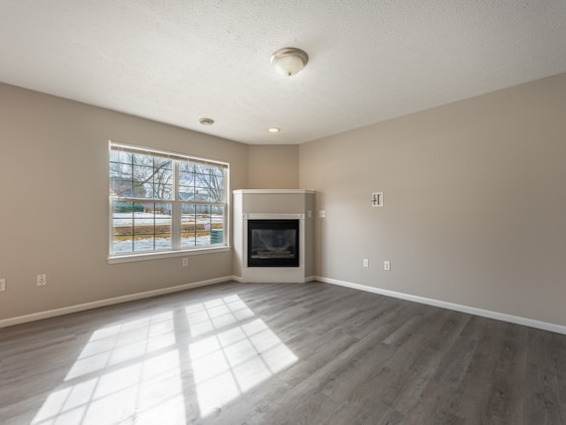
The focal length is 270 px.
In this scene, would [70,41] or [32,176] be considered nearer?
[70,41]

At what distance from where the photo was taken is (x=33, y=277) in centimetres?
280

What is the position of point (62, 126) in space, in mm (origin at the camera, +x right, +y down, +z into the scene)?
(-2535, -980, 2981)

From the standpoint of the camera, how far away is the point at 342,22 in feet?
6.24

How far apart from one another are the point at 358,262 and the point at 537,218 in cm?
210

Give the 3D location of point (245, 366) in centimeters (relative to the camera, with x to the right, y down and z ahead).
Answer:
(-29, 117, 202)

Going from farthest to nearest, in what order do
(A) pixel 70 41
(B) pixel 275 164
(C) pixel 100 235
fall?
(B) pixel 275 164 > (C) pixel 100 235 > (A) pixel 70 41

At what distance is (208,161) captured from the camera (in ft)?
14.6

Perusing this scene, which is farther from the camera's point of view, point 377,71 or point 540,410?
point 377,71

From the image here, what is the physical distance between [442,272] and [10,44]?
4.81 metres

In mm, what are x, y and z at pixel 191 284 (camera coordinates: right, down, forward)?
(-1437, 1118, 4130)

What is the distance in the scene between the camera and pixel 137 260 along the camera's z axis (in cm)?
357

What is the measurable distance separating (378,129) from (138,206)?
142 inches

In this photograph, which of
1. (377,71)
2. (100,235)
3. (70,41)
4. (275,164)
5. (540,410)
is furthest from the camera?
(275,164)

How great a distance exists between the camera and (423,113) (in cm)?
354

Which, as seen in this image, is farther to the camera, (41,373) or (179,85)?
(179,85)

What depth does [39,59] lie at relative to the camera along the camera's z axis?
225cm

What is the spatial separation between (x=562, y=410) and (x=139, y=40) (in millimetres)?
3751

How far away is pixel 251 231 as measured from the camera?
4539 millimetres

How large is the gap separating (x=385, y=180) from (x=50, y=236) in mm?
4257

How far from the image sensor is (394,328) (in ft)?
8.98

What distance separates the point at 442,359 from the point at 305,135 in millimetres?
3528

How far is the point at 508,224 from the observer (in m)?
2.91
